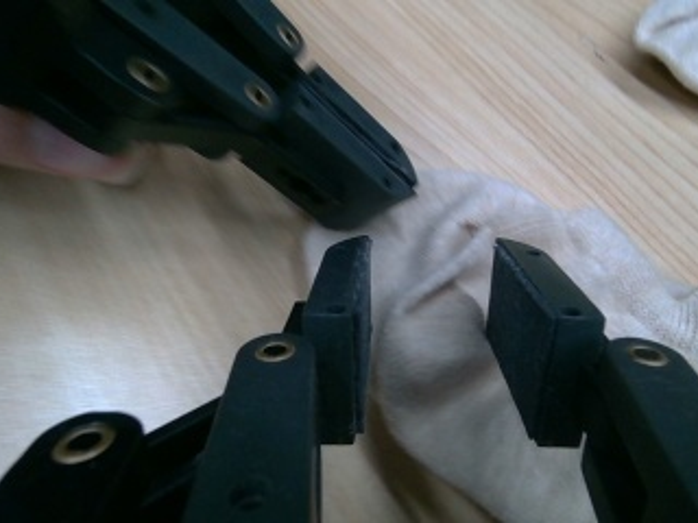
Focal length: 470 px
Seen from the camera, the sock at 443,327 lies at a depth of 10.0cm.
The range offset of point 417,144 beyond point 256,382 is 9.3cm.
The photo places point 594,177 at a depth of 15.1cm.
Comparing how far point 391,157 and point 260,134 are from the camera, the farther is point 391,157.
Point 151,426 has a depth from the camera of 10.9cm.
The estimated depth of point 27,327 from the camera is 12.0cm.
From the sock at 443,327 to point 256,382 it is 5.0cm.
